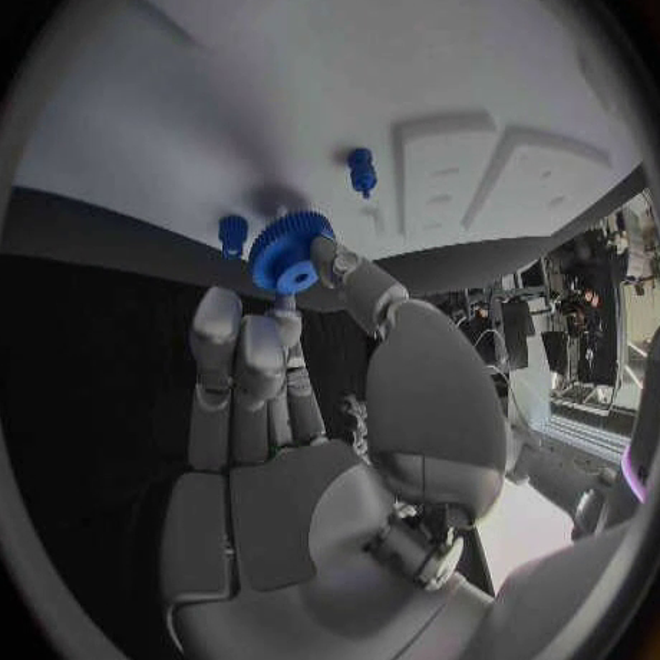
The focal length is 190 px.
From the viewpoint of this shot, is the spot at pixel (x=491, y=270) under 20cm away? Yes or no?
No.
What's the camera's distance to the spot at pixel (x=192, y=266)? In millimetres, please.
187mm.
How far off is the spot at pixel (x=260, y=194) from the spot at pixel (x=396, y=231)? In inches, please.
5.1in.
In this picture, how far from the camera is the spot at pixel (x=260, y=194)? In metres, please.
0.108m.
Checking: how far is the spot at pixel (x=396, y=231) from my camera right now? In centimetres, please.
17.6cm.
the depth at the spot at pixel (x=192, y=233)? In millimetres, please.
123mm.
